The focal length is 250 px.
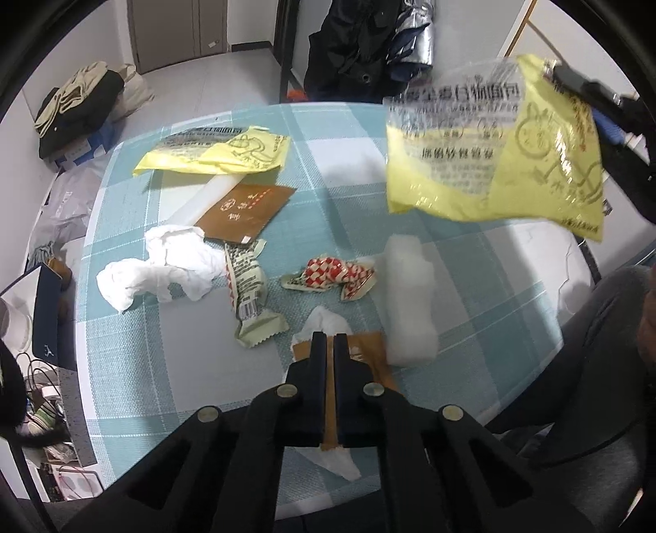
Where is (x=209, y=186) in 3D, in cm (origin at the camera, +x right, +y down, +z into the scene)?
(-9.3, -7.3, 17.3)

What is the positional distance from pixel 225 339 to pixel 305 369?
0.240 feet

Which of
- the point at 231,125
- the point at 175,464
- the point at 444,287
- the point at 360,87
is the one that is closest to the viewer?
the point at 175,464

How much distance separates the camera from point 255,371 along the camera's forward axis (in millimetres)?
137

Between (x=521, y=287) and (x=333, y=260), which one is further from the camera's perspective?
(x=521, y=287)

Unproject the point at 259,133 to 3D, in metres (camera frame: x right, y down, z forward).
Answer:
(-0.064, -0.137, 0.204)

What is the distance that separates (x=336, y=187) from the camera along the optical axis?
0.667 feet

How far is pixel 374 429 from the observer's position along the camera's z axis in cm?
6.6

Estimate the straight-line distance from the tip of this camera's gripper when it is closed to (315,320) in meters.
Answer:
0.024

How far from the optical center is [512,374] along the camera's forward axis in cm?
16.1

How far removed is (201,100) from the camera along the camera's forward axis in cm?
92.5

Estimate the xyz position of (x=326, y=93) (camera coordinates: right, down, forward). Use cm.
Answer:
(-0.3, -36.1, 39.4)

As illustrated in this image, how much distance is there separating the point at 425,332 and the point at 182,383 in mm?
152

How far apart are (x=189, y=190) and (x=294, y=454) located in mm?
209

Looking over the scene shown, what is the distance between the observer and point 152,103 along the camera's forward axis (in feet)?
2.924

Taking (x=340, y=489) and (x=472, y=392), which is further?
(x=472, y=392)

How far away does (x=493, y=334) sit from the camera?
0.565ft

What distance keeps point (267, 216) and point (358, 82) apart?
36.6cm

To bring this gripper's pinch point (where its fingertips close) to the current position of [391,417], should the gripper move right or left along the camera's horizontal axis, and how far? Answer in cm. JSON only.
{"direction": "right", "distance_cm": 1.9}

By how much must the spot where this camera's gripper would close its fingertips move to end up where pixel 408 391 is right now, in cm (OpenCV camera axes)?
(5.2, 3.7, 1.5)

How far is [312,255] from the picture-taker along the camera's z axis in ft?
0.572

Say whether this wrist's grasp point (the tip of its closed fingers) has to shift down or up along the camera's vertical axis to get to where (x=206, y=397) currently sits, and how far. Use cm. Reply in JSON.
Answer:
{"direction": "down", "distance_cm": 3.5}

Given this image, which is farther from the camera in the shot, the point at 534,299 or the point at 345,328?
the point at 534,299

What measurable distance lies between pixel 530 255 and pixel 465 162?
20.3cm

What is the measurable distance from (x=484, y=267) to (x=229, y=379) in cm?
22.1

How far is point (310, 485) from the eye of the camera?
11.3 cm

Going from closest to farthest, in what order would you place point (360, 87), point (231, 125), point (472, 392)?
point (472, 392)
point (231, 125)
point (360, 87)
